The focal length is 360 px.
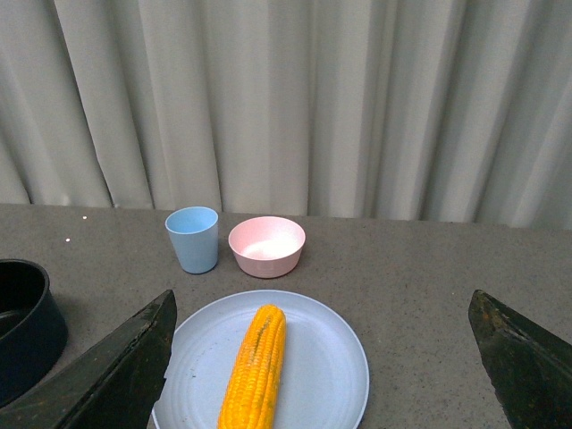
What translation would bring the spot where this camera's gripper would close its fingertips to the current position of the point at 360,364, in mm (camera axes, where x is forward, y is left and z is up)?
(286, -73, -136)

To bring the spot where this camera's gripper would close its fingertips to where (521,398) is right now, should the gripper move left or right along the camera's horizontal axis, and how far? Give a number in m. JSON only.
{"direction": "right", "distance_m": 0.045}

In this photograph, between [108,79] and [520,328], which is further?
[108,79]

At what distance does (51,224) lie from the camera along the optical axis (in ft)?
2.292

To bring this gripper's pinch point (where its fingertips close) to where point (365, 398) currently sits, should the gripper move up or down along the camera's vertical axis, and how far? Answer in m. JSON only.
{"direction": "down", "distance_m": 0.152}

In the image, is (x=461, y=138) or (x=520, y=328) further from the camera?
(x=461, y=138)

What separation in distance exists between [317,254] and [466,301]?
23.3cm

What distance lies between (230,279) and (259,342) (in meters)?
0.188

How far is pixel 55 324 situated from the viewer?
1.377 ft

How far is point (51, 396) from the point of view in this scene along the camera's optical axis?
0.062 meters

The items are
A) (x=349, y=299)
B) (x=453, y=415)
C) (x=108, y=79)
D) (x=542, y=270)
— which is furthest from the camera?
(x=108, y=79)

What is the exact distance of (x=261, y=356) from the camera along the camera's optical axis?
14.14 inches

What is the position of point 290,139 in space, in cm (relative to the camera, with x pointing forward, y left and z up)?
(63.7, -0.8, 14.1)

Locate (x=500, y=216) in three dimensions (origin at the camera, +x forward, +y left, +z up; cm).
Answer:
(69.7, -42.1, 0.4)

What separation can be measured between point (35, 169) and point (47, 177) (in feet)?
0.088

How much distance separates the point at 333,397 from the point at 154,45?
0.555 m

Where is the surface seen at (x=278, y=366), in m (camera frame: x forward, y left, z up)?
(0.366, 0.008, -0.153)

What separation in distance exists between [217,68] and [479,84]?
1.412ft

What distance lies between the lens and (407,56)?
22.75 inches

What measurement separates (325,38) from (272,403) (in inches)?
20.65

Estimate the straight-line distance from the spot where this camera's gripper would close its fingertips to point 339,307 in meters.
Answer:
0.410

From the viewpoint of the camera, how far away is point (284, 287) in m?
0.531

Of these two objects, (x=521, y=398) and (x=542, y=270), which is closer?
(x=521, y=398)

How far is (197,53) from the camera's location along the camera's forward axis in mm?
569

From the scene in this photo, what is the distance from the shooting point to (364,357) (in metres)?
0.387

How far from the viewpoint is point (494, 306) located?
0.292 ft

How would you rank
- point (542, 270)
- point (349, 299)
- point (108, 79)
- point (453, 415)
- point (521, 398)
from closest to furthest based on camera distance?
point (521, 398)
point (453, 415)
point (349, 299)
point (542, 270)
point (108, 79)
